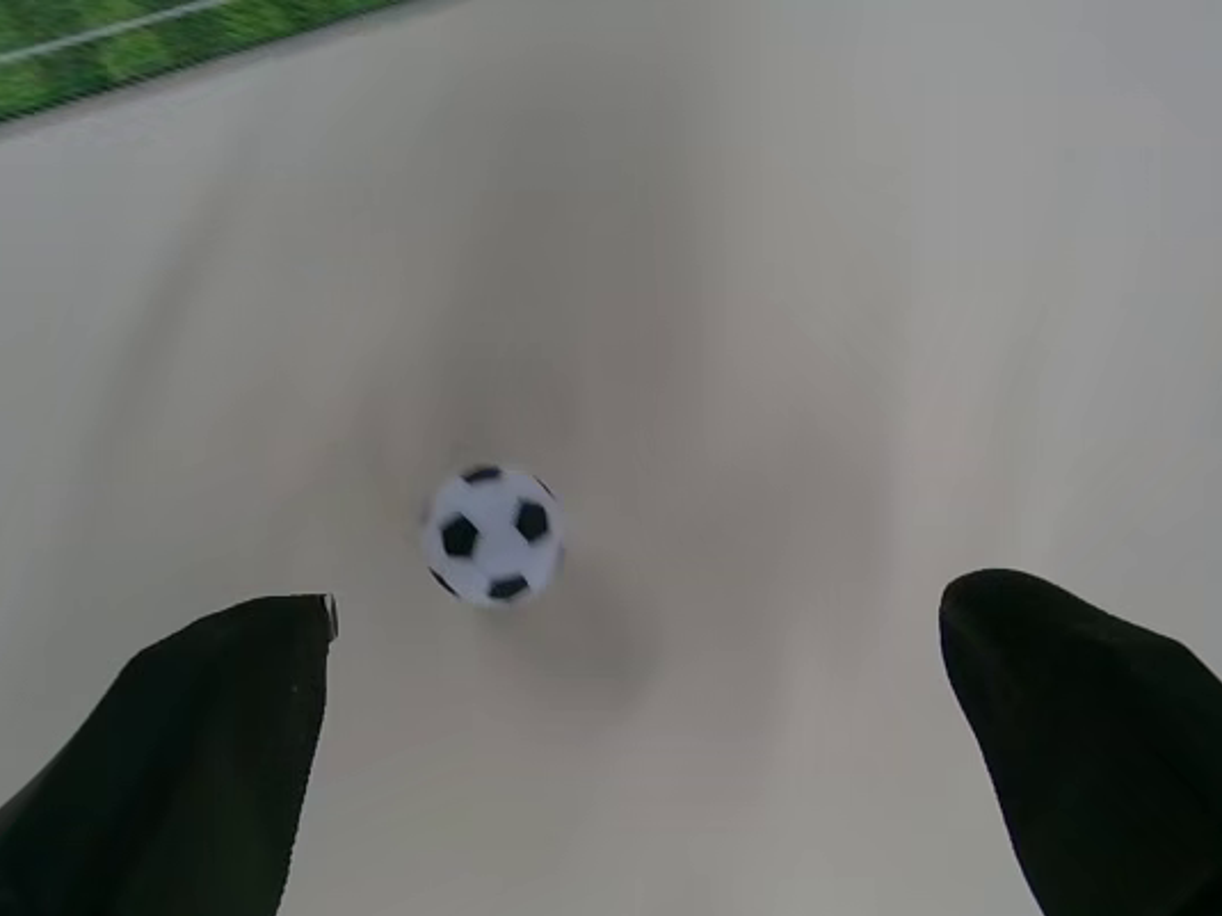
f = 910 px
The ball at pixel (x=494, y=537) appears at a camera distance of 0.132 m.
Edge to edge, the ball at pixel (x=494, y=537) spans 0.022 m.
